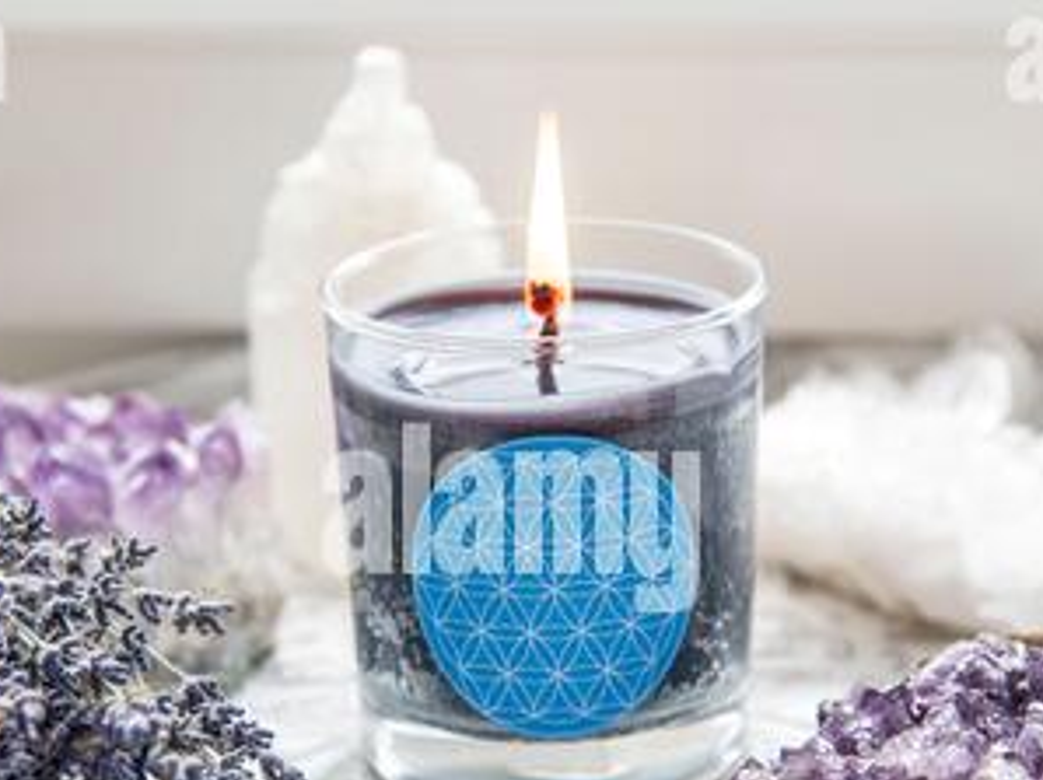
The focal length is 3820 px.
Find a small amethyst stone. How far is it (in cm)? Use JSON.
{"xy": [960, 778], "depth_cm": 63.9}
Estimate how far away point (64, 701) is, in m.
0.627
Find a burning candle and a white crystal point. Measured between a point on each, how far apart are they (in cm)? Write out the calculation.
Burning candle: at (551, 508), depth ≈ 65.4 cm
White crystal point: at (299, 257), depth ≈ 77.9 cm
Difference in the image plane ≈ 7.3 cm
Depth difference = 77.9 − 65.4 = 12.5 cm
Straight-line distance = √(difference in the image plane² + depth difference²) = √(7.3² + 12.5²) = 14.5 cm
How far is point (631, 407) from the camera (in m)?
0.651
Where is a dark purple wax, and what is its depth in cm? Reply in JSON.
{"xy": [582, 403], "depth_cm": 64.9}
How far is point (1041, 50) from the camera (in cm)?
82.4
